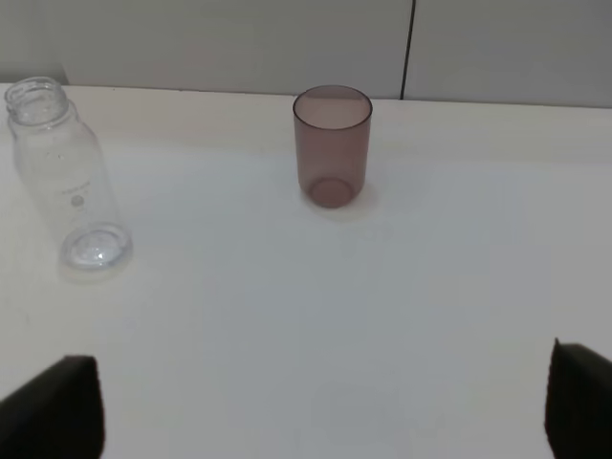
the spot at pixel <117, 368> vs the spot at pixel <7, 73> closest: the spot at pixel <117, 368>
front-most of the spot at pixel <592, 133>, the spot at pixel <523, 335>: the spot at pixel <523, 335>
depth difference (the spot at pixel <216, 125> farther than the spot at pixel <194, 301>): 177 millimeters
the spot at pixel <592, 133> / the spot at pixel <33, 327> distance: 590 millimeters
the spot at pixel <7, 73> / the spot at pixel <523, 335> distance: 648 millimeters
